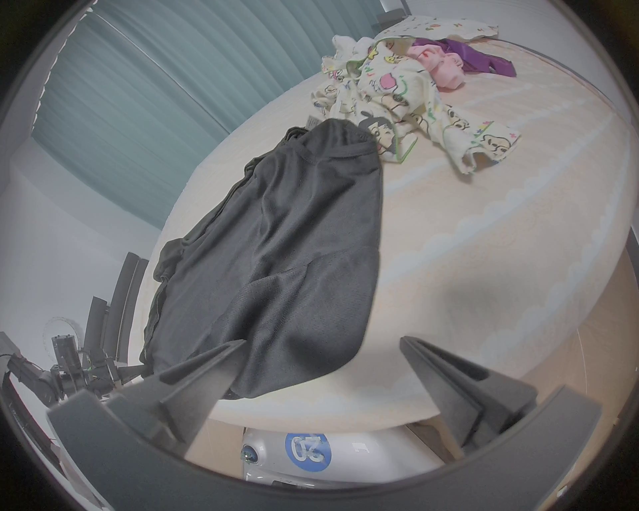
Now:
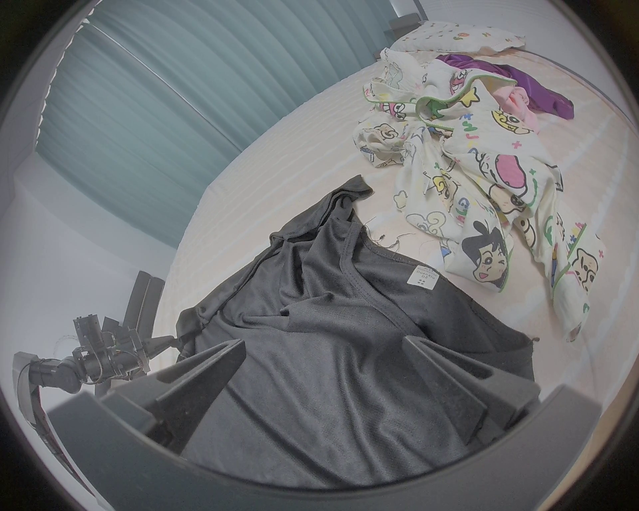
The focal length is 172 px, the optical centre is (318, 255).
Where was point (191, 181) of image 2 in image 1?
[181, 163]
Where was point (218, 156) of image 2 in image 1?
[209, 139]
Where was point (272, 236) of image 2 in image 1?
[245, 168]
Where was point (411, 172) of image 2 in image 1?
[336, 105]
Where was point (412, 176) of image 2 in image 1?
[336, 107]
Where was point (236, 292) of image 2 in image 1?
[215, 217]
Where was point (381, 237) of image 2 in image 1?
hidden
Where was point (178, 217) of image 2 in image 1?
[168, 199]
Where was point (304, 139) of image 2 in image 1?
[283, 113]
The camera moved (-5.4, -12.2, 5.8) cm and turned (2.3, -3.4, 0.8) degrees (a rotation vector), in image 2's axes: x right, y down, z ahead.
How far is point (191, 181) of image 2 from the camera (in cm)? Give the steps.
In image 1: (181, 163)
Lens distortion: too large to triangulate
Depth by eye: about 134.1 cm
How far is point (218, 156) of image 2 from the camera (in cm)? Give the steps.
In image 1: (209, 139)
Lens distortion: too large to triangulate
Depth by eye: about 123.7 cm
